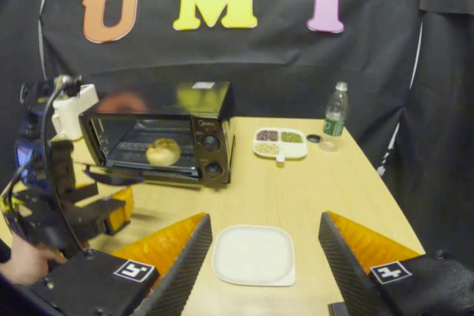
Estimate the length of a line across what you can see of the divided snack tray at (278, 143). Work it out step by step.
Actual size ≈ 15.6 cm
Edge pixels: (252, 143), (306, 146)
Size in the image = √((306 − 252)² + (146 − 143)²) = 54 px
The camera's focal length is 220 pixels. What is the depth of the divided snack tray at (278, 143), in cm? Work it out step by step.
Depth = focal length × actual size / size in the image = 220 × 15.6 / 54 = 63.6 cm
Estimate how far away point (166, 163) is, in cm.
50.1
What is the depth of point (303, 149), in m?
0.620
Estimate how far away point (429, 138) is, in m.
0.774
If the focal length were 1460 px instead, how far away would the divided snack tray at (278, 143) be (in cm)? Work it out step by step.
Depth = focal length × actual size / size in the image = 1460 × 15.6 / 54 = 421.8 cm
